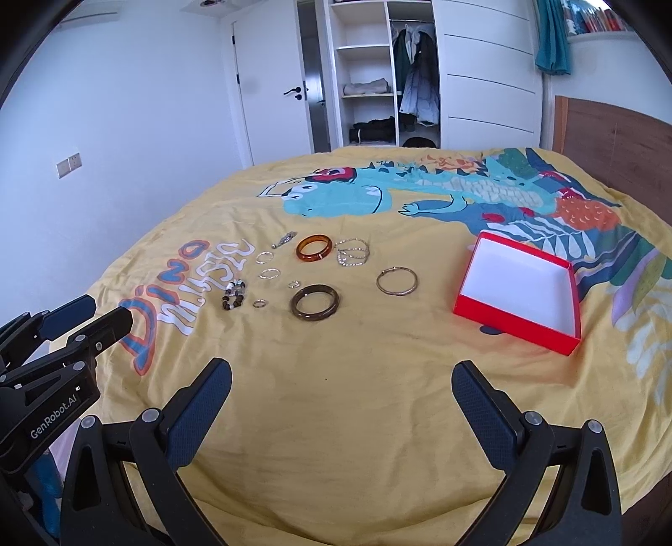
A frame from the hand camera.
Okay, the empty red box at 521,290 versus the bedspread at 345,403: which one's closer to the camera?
the bedspread

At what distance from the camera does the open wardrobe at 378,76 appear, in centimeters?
approximately 153.2cm

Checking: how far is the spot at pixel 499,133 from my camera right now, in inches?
approximately 48.5in

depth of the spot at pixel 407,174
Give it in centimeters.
approximately 84.2cm

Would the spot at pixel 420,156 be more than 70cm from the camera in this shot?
yep

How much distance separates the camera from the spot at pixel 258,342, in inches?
approximately 13.3in

